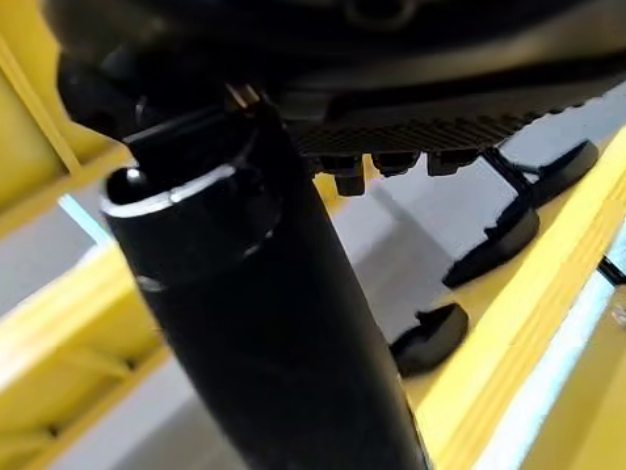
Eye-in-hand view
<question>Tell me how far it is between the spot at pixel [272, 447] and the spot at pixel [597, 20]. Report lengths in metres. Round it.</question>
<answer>roughly 0.08 m</answer>
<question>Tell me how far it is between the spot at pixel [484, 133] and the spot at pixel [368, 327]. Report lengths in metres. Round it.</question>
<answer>roughly 0.04 m</answer>
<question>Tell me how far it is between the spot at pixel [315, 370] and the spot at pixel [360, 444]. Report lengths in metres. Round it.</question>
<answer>roughly 0.02 m</answer>
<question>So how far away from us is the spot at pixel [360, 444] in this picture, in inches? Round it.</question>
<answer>roughly 3 in</answer>
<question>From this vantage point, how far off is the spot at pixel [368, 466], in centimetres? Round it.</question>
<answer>roughly 8 cm</answer>
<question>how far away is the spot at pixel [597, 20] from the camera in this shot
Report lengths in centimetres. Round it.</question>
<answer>roughly 5 cm</answer>
